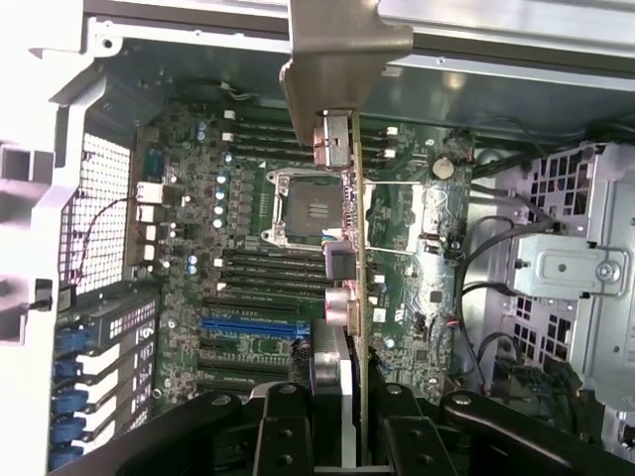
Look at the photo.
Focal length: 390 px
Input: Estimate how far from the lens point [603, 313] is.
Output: 29.9 centimetres.
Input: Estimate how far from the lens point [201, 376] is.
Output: 37.6 centimetres.
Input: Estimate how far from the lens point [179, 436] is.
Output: 8.5 centimetres.
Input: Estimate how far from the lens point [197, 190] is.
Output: 36.7 centimetres.
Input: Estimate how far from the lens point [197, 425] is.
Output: 8.9 centimetres.
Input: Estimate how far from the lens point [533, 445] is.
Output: 8.3 centimetres.
